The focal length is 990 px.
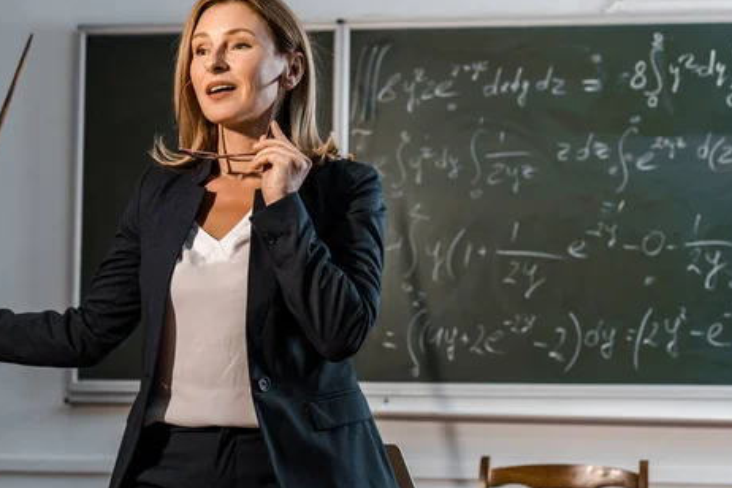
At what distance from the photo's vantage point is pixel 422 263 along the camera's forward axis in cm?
284

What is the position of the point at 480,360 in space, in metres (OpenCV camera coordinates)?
(0.32, 0.33, 2.82)

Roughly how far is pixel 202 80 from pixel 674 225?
1.83 meters

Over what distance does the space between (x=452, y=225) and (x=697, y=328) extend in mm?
739

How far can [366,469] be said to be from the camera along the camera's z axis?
1245mm

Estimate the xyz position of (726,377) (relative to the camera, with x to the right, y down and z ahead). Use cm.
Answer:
(100, 37, 279)

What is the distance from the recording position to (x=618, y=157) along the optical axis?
9.31ft

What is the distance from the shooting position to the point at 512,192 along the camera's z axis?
9.31ft

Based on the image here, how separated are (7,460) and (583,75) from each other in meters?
1.99

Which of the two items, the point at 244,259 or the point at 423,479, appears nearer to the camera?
the point at 244,259

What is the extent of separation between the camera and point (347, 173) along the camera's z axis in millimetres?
1379

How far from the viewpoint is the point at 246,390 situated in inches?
47.9

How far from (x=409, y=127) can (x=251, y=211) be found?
1.56 metres

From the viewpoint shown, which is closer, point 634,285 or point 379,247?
point 379,247

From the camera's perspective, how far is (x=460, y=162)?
285 cm

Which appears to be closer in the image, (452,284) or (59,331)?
(59,331)

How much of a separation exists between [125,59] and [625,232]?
5.01 ft

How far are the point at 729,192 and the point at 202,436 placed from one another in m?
2.06

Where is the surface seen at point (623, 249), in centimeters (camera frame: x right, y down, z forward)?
(72, 2, 282)

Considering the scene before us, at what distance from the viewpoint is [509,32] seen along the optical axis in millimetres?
2853

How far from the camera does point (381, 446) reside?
1.29 meters
